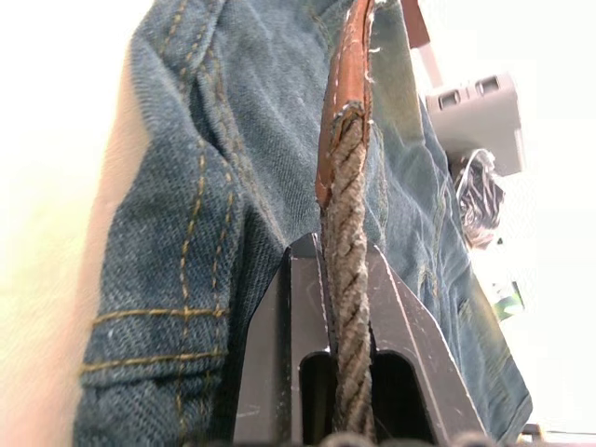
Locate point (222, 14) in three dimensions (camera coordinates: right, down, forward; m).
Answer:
(-0.025, -0.069, 0.121)

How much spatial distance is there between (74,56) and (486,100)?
1.855 ft

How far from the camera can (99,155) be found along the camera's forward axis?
0.075 meters

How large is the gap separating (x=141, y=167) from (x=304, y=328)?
0.047m

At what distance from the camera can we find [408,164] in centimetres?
29.8

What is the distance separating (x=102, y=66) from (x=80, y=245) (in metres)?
0.043

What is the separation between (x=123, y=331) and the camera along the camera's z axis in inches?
2.51

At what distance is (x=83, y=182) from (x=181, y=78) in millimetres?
41

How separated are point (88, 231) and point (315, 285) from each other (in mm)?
44

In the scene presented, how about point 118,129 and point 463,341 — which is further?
point 463,341

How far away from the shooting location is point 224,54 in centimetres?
11.8

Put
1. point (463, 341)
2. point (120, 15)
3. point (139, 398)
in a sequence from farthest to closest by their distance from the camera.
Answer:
1. point (463, 341)
2. point (120, 15)
3. point (139, 398)

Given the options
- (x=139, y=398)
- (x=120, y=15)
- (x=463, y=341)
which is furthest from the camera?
(x=463, y=341)

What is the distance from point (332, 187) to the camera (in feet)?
0.212

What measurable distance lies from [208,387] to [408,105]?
27.5 centimetres

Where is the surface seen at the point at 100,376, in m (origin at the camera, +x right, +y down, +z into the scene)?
(-0.033, 0.026, 0.060)

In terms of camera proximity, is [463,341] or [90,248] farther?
[463,341]

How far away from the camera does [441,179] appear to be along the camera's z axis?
34.1 centimetres

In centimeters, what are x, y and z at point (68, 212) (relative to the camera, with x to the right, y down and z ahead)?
(-4.3, -0.2, 6.8)

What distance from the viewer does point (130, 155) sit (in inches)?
3.05

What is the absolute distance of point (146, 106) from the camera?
0.273 ft

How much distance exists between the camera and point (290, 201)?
12.8 centimetres

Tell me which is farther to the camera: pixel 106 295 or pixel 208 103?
pixel 208 103
